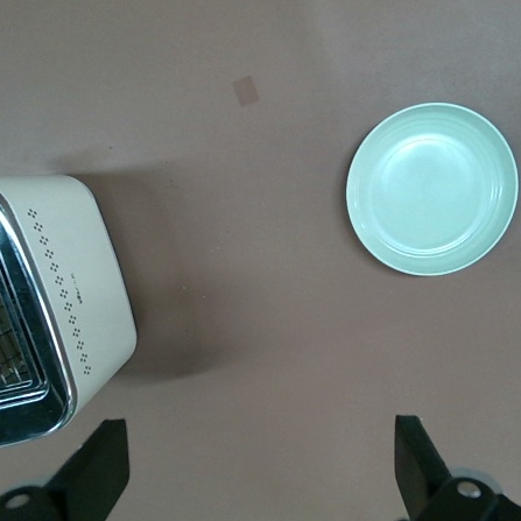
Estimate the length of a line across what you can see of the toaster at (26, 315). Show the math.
Actual size ≈ 25.0 cm
Endpoints: (26, 177), (26, 439)
Size in the image = 439 - 177 = 262 px
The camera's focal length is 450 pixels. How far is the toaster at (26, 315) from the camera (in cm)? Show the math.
Depth = focal length · actual size / size in the image = 450 · 25.0 / 262 = 42.9 cm
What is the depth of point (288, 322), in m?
0.581
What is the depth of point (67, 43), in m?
0.524
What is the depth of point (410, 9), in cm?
51.0
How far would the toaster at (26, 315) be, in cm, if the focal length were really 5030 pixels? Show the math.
Depth = focal length · actual size / size in the image = 5030 · 25.0 / 262 = 480.0 cm
